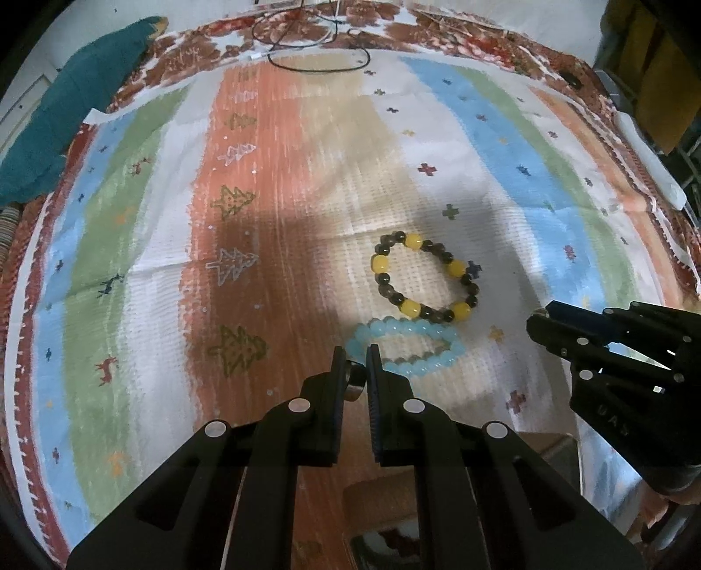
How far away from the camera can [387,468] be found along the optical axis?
5.95 inches

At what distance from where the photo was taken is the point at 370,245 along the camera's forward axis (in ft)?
0.69

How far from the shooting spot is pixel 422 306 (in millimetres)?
196

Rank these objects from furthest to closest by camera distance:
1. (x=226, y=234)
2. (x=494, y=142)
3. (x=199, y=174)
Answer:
(x=494, y=142) → (x=199, y=174) → (x=226, y=234)

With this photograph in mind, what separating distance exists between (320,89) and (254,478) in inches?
15.90

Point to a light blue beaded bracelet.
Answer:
(405, 348)

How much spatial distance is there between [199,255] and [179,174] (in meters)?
0.12

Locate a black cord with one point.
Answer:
(319,52)

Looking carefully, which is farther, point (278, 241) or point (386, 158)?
point (386, 158)

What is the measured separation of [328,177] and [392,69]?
303 mm

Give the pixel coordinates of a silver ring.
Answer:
[356,380]

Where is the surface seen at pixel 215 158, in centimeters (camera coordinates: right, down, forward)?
(-14.8, -13.9, 23.4)

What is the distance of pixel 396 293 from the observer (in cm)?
19.8

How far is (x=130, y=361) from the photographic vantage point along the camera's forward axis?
15.4cm

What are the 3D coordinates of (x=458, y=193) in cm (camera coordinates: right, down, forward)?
(10.0, -9.4, 23.8)

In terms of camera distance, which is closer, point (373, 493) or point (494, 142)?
point (373, 493)

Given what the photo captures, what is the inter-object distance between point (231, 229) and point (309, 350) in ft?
0.39

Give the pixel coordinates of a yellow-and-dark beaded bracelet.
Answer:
(426,277)

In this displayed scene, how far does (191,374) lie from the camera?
0.514 ft

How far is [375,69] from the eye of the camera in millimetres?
334

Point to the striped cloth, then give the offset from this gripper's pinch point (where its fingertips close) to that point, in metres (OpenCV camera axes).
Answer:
(280, 197), offset (-0.066, -0.116, 0.091)

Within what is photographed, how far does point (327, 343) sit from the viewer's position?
0.18 m
